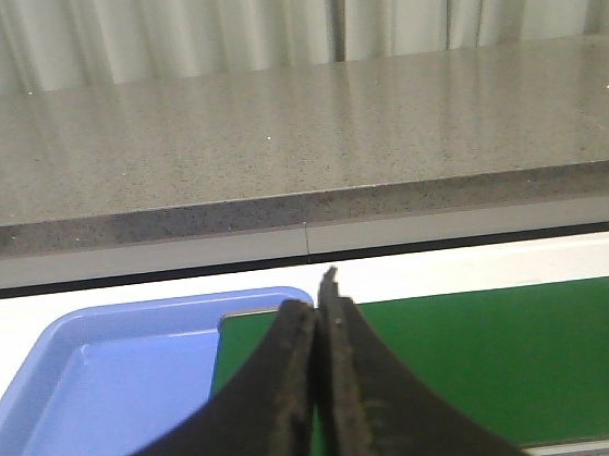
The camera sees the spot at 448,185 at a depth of 59.9 cm.
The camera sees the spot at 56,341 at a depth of 51.7 cm.
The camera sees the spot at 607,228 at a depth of 64.4 cm.
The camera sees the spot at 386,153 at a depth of 67.3 cm.
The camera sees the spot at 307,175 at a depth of 63.6 cm.
